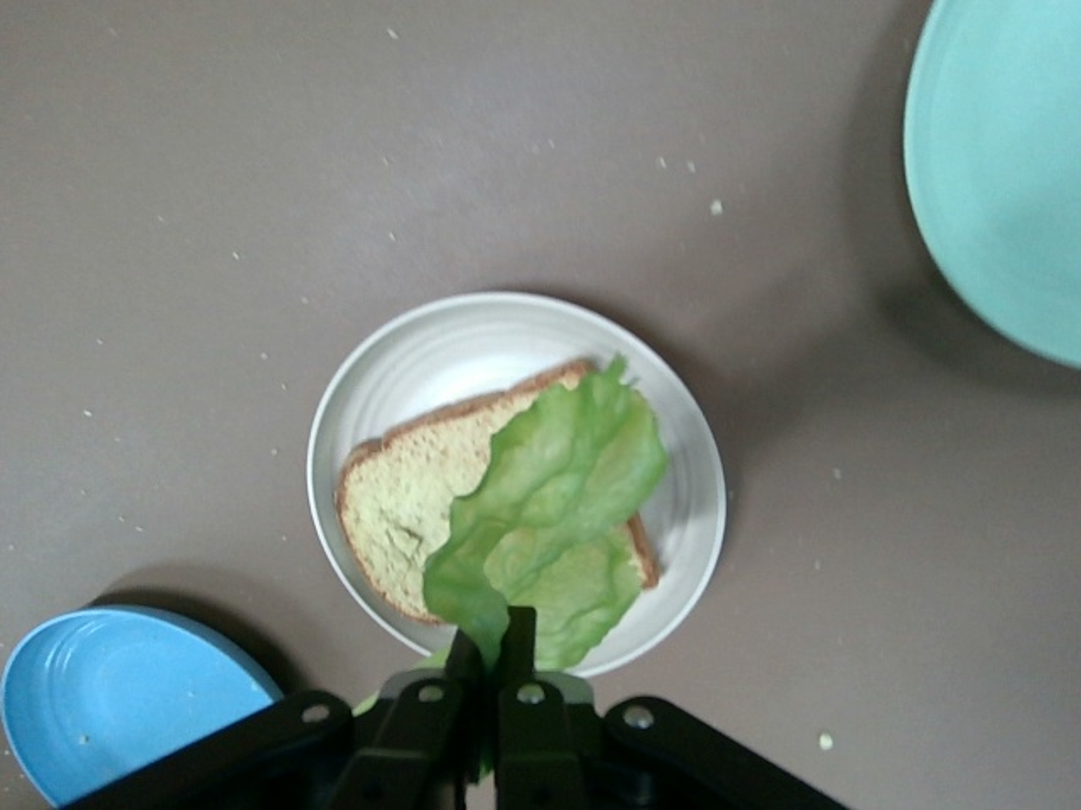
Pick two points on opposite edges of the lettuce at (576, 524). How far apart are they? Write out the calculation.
Actual size: about 4.2 cm
Opposite edges: (487, 469), (630, 558)
Size in the image = sqrt((630 - 487)^2 + (558 - 469)^2) = 168 px
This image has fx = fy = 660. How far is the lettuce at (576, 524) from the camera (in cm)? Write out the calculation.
Depth = focal length * actual size / size in the image = 660 * 4.2 / 168 = 16.5 cm
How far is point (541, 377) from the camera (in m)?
0.29
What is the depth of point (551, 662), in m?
0.17
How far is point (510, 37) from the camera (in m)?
0.27
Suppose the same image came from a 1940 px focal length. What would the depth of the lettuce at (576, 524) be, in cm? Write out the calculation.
Depth = focal length * actual size / size in the image = 1940 * 4.2 / 168 = 48.5 cm
